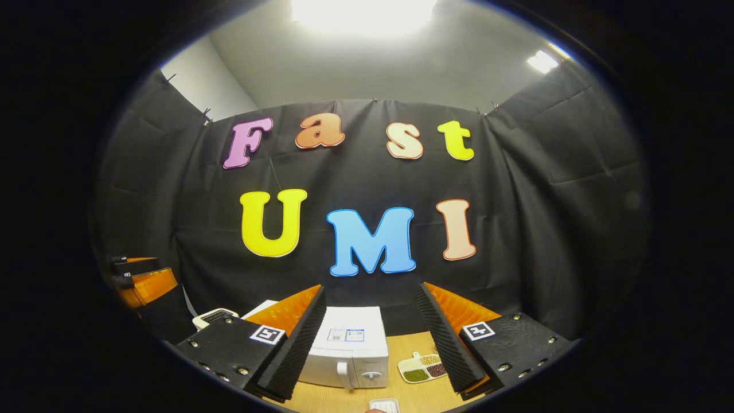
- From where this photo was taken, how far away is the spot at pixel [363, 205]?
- 0.734 meters
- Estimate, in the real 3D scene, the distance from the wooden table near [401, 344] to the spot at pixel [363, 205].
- 0.669 meters
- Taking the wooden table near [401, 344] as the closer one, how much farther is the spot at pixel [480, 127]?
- 0.346 meters
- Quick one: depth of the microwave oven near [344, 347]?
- 0.296 meters
